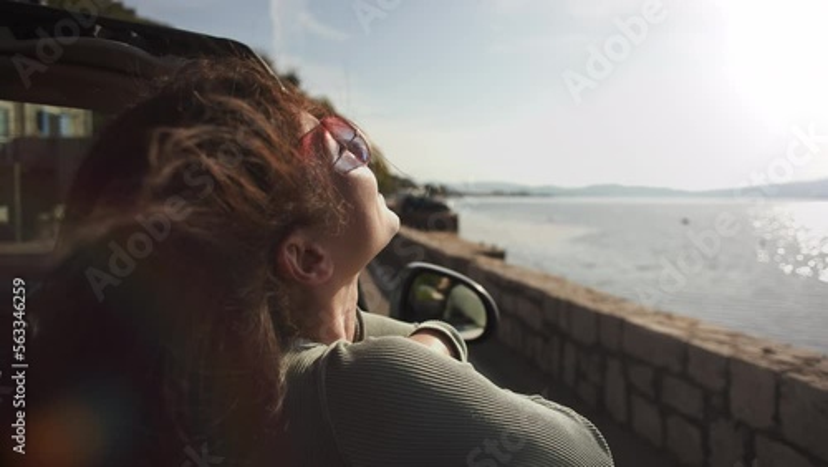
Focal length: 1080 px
What's the range from the camera to the mirror housing?
Answer:
About 1.883 metres.
What's the depth of the sunglasses lens at [348, 144] in this frame?
Answer:
About 1.167 metres.
How far is the spot at pixel [176, 161] from me, looking through this camera?
Answer:
About 1.027 metres.
Find the distance between the spot at pixel [464, 388] and the camera.
Answer:
About 1.022 metres.
